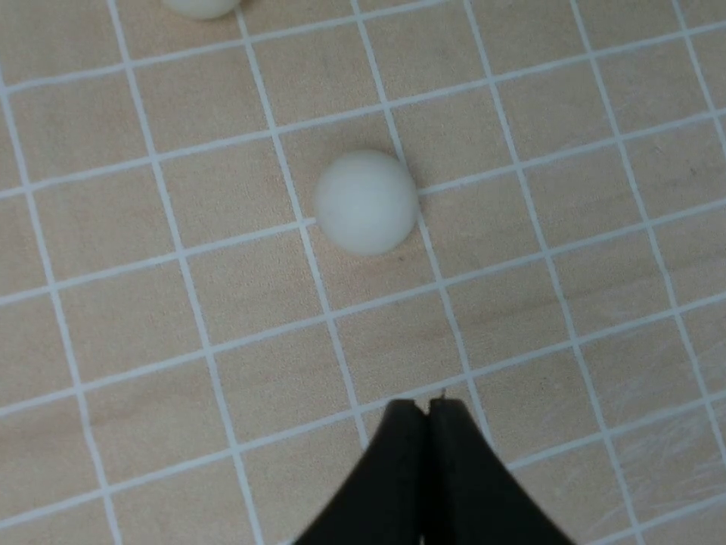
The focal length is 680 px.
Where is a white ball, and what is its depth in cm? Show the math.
Position in the image: (365, 194)
Endpoints: (314, 202), (418, 202)
Span in the image = 418 − 314 = 104 px
Actual span ≈ 3.9 cm
Depth = focal length × actual span ÷ span in the image = 680 × 3.9 ÷ 104 = 25.5 cm
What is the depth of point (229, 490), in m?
0.257
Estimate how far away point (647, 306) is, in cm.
29.4
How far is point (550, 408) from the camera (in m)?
0.281
